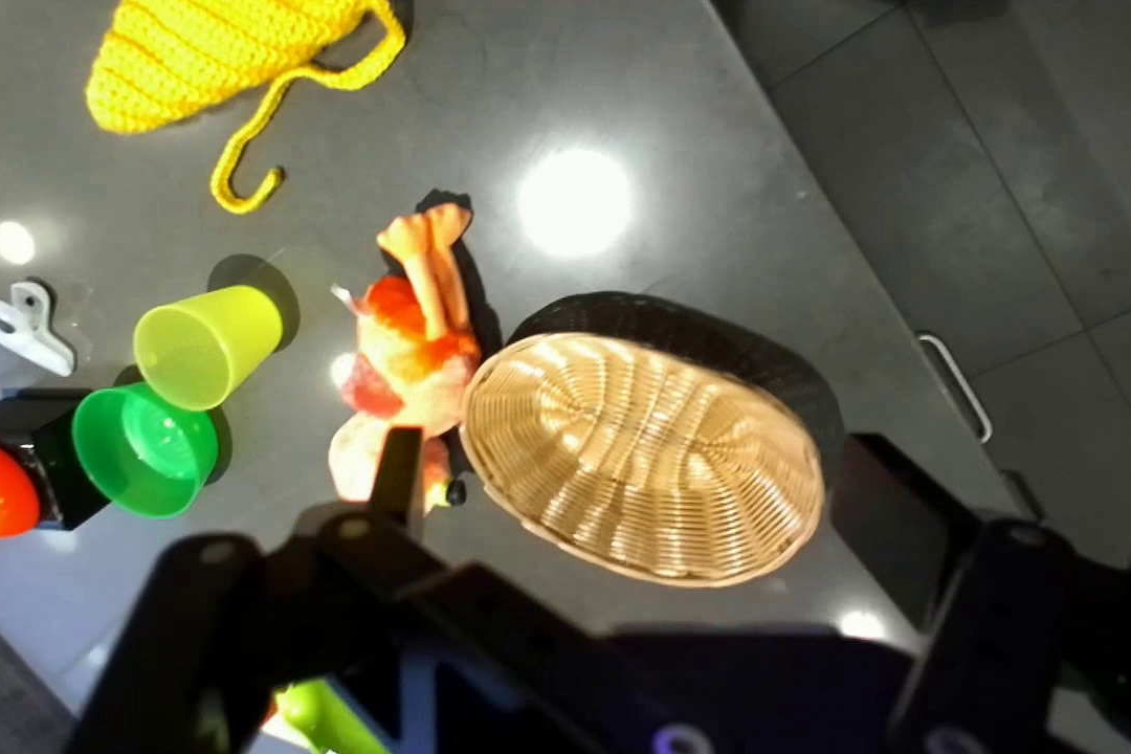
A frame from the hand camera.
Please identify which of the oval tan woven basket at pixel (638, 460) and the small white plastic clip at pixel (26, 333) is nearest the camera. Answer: the oval tan woven basket
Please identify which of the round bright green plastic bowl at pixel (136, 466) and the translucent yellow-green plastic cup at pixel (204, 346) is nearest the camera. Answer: the translucent yellow-green plastic cup
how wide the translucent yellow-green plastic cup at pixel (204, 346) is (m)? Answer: roughly 0.069 meters
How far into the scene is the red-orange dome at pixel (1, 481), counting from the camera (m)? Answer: roughly 0.603 meters
